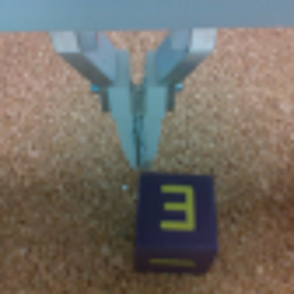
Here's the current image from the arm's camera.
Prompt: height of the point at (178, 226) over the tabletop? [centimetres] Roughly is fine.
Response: 3

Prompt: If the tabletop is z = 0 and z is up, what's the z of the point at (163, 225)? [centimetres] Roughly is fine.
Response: 3

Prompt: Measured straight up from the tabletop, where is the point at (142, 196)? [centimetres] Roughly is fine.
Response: 3

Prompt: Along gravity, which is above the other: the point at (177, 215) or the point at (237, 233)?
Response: point at (177, 215)

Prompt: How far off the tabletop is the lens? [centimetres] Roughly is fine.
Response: 18

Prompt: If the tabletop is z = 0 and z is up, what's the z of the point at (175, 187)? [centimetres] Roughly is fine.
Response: 3

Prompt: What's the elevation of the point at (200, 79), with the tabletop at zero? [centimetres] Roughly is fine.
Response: 0

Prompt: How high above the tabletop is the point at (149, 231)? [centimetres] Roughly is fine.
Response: 3

